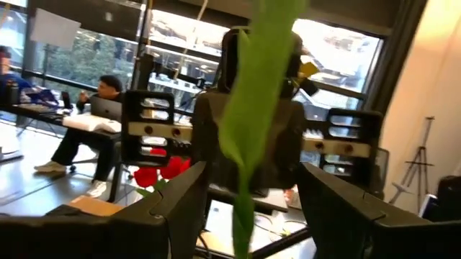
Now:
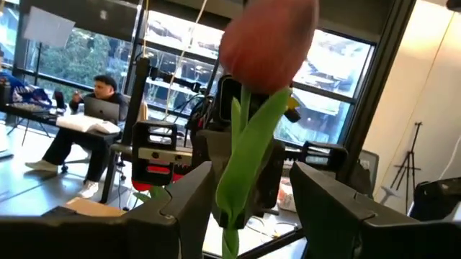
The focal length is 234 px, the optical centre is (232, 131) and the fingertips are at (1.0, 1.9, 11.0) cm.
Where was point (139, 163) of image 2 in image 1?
[130, 142]
